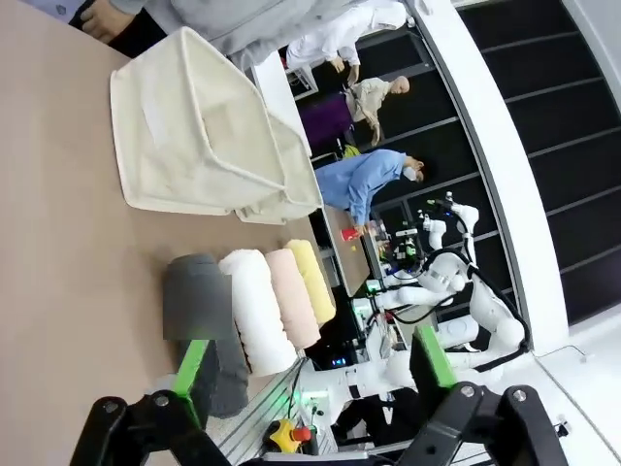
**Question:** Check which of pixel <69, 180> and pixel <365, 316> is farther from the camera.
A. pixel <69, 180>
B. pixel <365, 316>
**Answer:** B. pixel <365, 316>

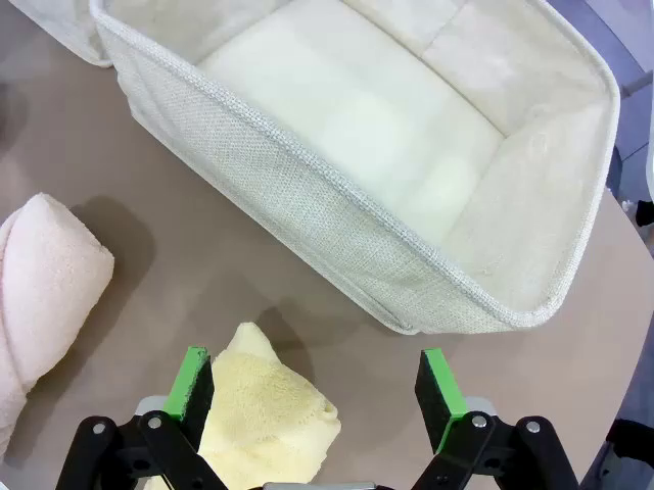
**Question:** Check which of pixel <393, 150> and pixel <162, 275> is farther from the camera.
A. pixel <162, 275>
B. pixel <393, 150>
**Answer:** B. pixel <393, 150>

